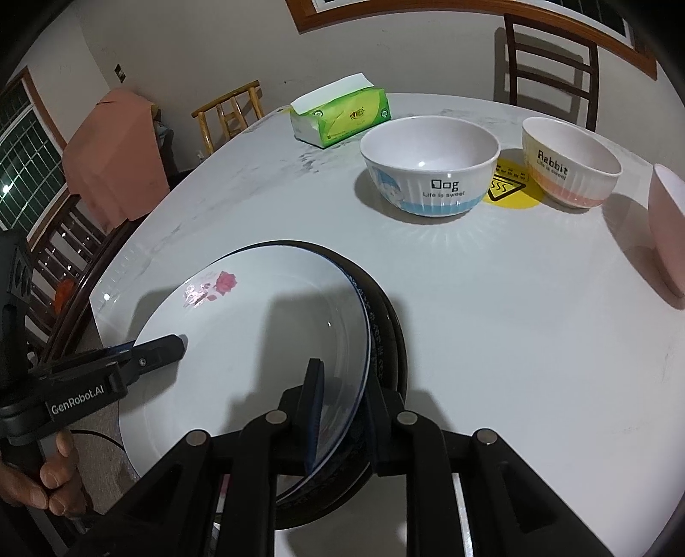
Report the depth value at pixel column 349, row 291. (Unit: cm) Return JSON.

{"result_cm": 14.0}

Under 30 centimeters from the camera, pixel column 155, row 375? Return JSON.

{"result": true}

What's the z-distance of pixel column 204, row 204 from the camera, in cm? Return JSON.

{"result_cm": 35.4}

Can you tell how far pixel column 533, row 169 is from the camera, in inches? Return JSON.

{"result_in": 6.8}

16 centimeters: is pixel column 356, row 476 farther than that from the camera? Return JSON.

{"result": false}

